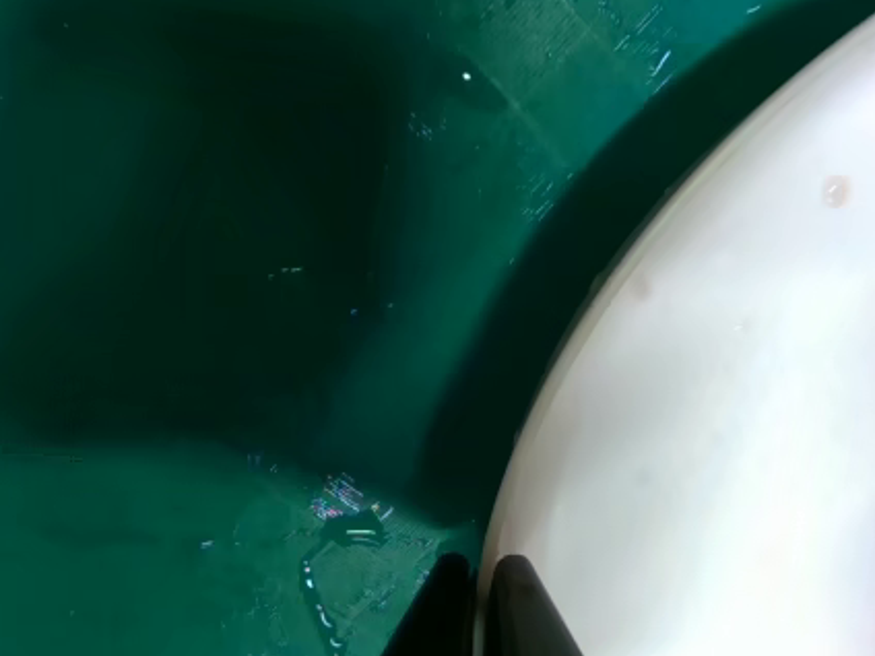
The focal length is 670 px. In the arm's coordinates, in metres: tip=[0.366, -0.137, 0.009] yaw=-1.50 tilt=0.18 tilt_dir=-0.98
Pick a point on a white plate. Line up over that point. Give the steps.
White plate: pixel (741, 512)
Spot straight below the gripper: (465, 541)
Gap right in the image ~ 0.044 m
Gap up in the image ~ 0.003 m
Image right, in the arm's axes = (cos(yaw), sin(yaw)) = (cos(-1.50), sin(-1.50)) = (0.071, -0.997)
Image up, in the arm's axes = (-sin(yaw), cos(yaw)) = (0.997, 0.071)
Move = gap right * image right + gap up * image up = 0.044 * (0.071, -0.997) + 0.003 * (0.997, 0.071) = (0.006, -0.044) m
Target = tip + move = (0.366, -0.137) + (0.006, -0.044) = (0.372, -0.181) m
Distance to move = sqrt(0.006**2 + (-0.044)**2) = 0.044 m
Lined up already (within 0.02 m)? 0.044 >= 0.02, so no
